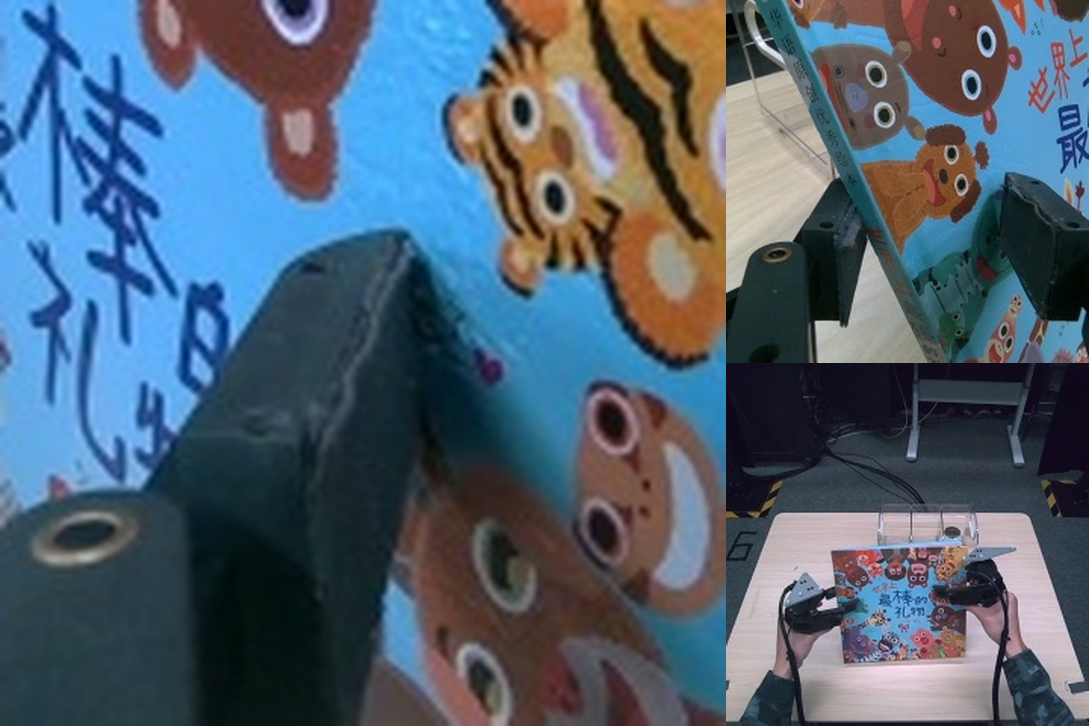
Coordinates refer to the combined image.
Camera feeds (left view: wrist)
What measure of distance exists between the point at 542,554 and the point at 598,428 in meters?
0.014

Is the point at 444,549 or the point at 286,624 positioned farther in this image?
the point at 444,549

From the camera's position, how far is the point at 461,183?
0.092 metres

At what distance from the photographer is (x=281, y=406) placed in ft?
0.250

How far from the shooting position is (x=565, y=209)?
84mm

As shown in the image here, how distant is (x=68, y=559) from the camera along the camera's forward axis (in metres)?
0.067

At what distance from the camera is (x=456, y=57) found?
3.49 inches

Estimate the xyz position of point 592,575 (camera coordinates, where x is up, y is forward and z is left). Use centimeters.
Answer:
(-1.6, 9.1, -1.8)

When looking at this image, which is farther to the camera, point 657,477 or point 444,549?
point 444,549

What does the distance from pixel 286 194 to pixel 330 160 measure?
1.1cm

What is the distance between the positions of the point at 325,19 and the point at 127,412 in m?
0.091

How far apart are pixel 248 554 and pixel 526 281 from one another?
3.0cm

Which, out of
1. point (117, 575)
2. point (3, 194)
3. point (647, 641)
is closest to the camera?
point (117, 575)

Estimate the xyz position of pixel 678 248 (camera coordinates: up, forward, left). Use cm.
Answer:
(0.8, 7.6, -2.1)

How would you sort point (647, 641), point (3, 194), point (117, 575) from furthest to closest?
point (3, 194) → point (647, 641) → point (117, 575)

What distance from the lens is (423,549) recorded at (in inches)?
4.43

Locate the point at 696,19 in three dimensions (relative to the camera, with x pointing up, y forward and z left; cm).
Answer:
(2.1, 7.0, -2.1)

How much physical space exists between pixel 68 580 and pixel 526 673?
0.158 feet

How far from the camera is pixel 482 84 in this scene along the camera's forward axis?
87 millimetres

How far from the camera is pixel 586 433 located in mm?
88

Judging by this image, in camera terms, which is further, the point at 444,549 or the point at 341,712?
the point at 444,549

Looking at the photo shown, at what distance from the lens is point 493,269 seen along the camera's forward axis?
92 mm
